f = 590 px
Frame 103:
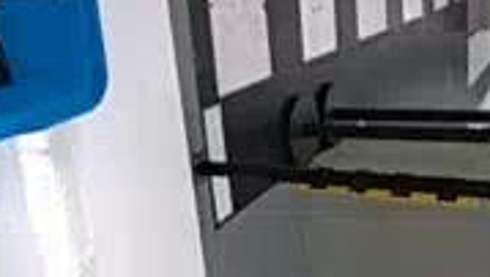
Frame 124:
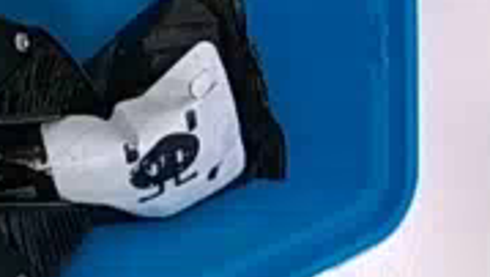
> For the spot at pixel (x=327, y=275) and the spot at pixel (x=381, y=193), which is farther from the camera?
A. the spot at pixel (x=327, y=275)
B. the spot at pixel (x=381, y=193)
A
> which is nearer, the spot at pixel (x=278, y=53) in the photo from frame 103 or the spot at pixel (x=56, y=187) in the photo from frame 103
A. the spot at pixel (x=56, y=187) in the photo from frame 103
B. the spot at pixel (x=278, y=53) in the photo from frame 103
A
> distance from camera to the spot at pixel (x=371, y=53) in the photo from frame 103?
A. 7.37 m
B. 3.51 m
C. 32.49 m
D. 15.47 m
B
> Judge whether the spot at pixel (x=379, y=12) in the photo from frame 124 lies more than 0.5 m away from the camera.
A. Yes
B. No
B
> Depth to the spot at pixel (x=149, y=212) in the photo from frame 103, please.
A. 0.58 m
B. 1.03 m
A
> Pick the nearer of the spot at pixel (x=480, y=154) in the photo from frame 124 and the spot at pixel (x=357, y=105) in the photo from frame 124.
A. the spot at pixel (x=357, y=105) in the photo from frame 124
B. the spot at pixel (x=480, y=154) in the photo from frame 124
A
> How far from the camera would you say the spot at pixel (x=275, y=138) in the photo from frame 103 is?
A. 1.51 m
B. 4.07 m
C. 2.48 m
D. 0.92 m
C
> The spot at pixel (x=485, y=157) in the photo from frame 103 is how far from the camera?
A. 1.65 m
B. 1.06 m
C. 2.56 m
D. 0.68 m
C
